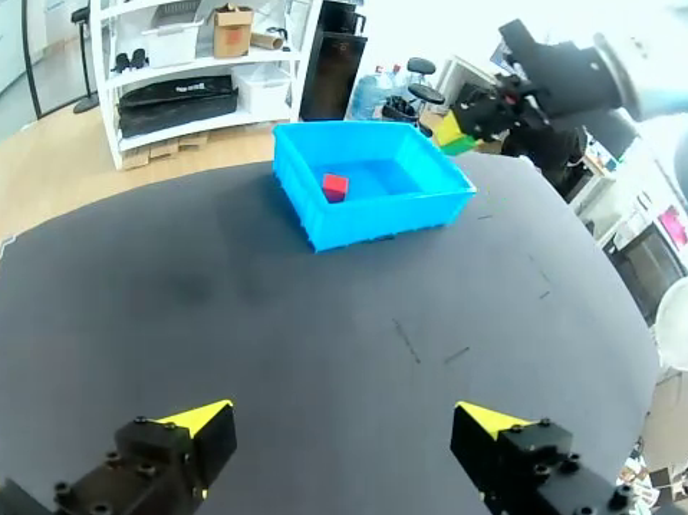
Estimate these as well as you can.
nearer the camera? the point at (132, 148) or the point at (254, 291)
The point at (254, 291) is the nearer one.
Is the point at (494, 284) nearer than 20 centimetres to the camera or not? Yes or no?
No.
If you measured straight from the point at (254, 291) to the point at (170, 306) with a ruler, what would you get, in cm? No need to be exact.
That's roughly 9 centimetres.
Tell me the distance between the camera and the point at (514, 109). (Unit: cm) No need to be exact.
Approximately 21 centimetres.
